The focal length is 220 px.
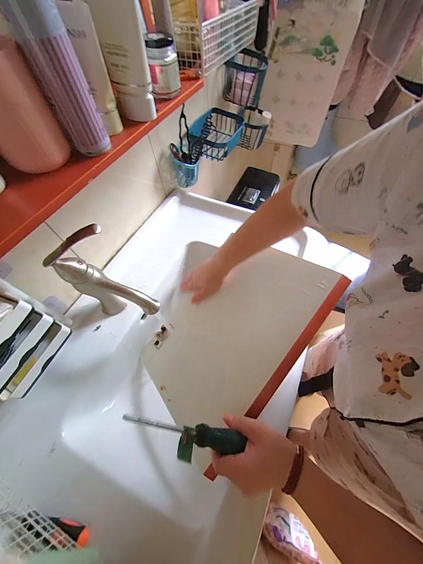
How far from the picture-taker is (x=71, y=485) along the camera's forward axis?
350mm

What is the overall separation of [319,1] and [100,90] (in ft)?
3.071

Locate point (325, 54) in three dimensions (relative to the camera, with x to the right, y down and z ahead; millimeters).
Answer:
(408, -816, 753)

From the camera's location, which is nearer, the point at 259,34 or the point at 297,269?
the point at 297,269

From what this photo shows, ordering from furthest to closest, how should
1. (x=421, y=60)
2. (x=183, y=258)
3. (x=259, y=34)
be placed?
(x=421, y=60) > (x=259, y=34) > (x=183, y=258)

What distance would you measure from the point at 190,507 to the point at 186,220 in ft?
1.931

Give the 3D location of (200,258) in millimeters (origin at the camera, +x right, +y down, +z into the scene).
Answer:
(-29, -63, 568)

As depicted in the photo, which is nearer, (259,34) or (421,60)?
(259,34)

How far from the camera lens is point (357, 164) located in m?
0.214

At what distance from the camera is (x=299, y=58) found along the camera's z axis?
2.597 ft

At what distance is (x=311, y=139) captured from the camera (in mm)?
980

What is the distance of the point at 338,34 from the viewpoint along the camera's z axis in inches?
26.97

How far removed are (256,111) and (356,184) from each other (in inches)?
35.34

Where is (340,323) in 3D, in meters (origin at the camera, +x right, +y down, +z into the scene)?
(0.352, 0.112, 0.591)

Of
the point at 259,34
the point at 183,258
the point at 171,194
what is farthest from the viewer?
the point at 259,34

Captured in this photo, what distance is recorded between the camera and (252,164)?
131.5cm

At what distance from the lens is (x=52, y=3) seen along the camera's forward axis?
0.191 m

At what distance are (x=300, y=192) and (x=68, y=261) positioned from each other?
1.187ft

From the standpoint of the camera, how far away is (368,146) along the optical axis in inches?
8.21

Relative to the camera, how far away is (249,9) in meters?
0.474

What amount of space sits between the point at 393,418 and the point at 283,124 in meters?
1.173

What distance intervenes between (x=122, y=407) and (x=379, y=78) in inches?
56.78

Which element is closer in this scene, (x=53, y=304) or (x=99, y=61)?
(x=99, y=61)
